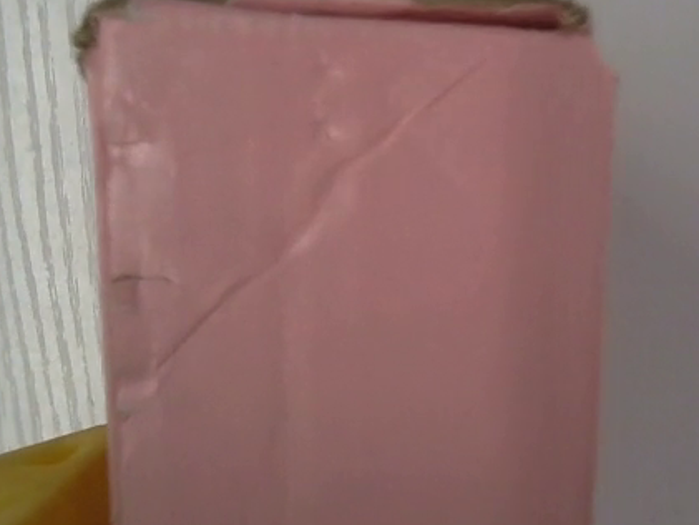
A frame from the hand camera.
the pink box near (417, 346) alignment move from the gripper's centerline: 2 mm left and 31 mm up
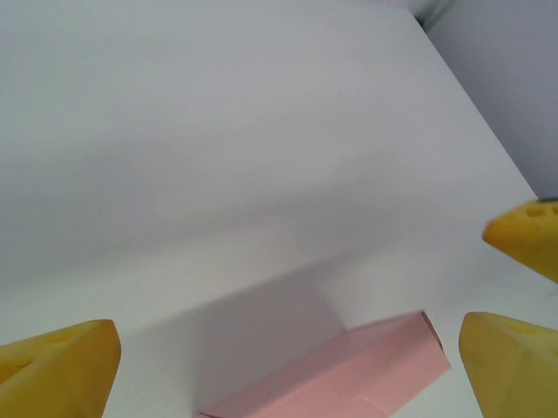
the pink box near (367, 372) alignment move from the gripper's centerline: 52 mm right and 108 mm down
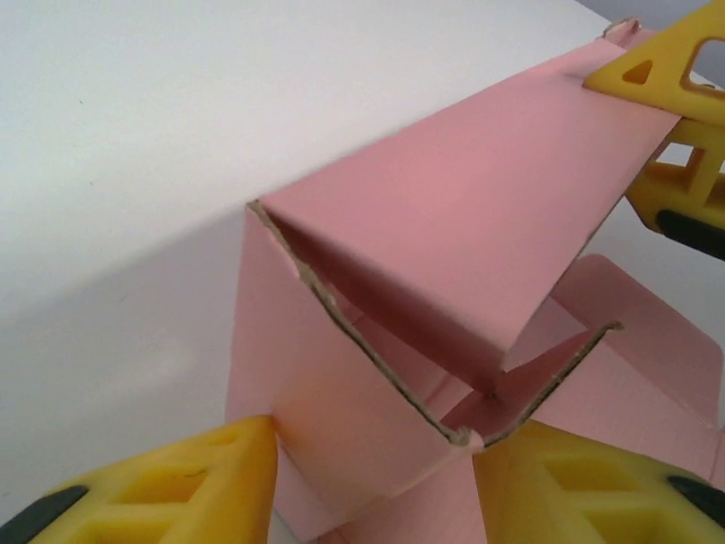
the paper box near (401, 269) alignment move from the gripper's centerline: 4 mm right and 45 mm up
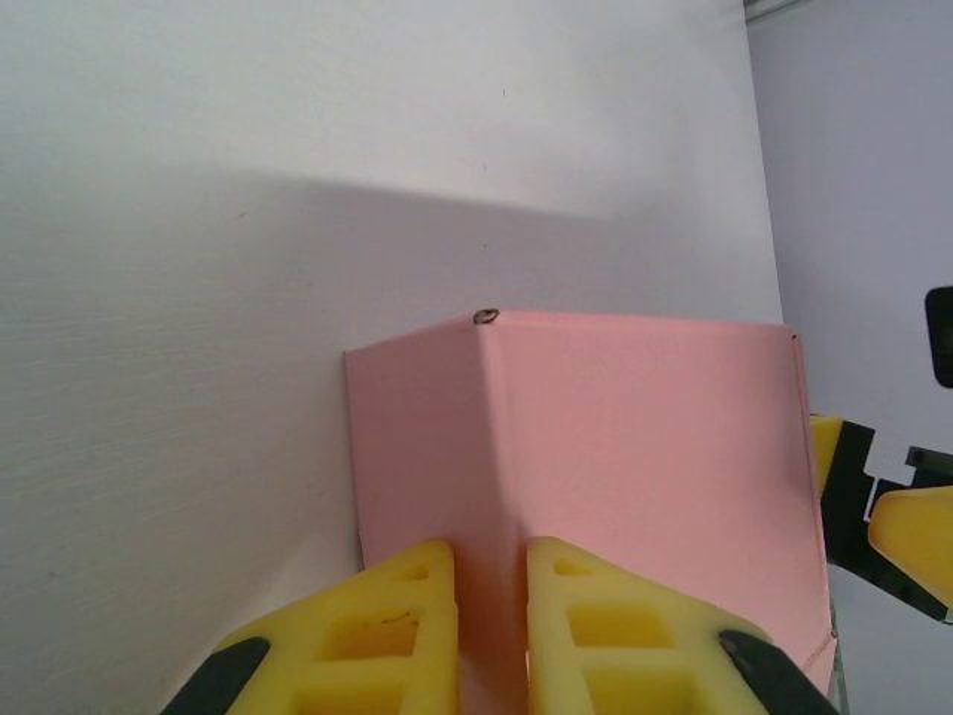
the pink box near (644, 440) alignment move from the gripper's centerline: 32 mm right and 5 mm up
